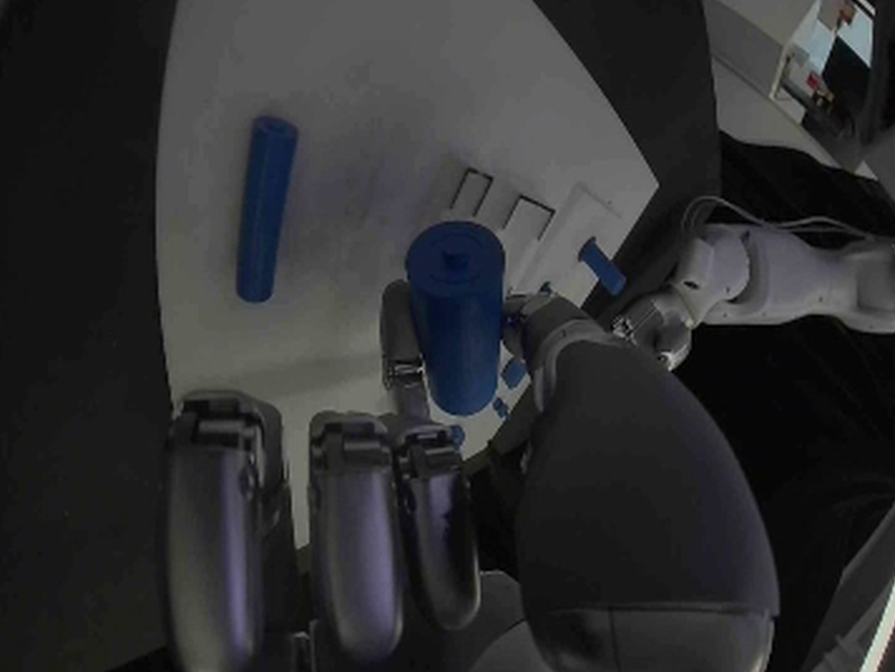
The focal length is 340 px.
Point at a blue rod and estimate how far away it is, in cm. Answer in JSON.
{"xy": [267, 205], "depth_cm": 8.8}
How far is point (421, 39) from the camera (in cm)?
9.7
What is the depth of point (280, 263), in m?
0.119
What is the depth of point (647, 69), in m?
0.182
